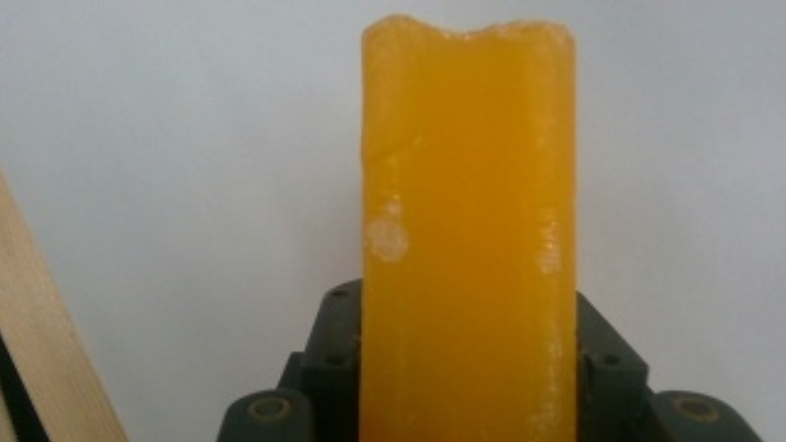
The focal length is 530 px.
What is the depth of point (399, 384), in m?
0.07
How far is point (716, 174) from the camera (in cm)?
15.6
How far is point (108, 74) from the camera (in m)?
0.16
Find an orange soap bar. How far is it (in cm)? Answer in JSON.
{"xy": [467, 418], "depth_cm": 7.4}
